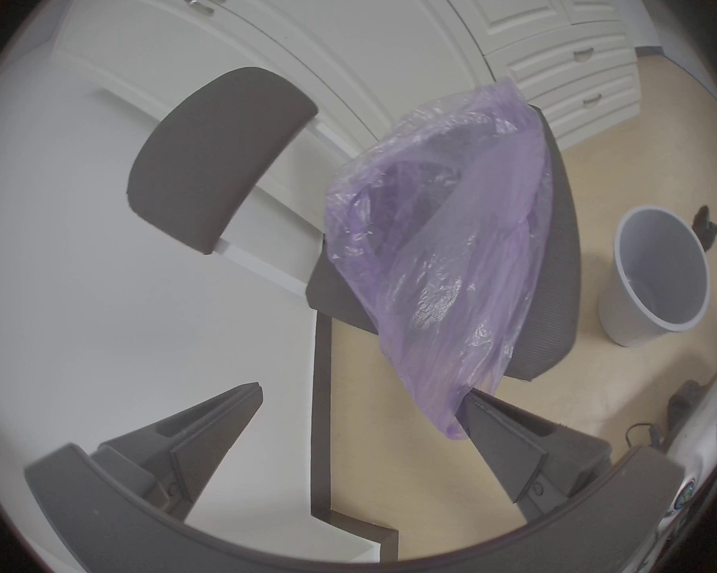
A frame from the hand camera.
larger camera distance the surface at (233, 142) or the surface at (199, 288): The surface at (199, 288)
closer to viewer the surface at (245, 278) vs the surface at (178, 397): The surface at (178, 397)
sensor-to-surface at (361, 440) distance: 0.605 m
depth reading for the surface at (168, 294): 0.475 m
the surface at (418, 447) camera depth: 0.486 m
point-to-point distance the surface at (233, 142)–the surface at (199, 288): 0.494 m
dist the surface at (245, 278) to the surface at (418, 447): 0.796 m
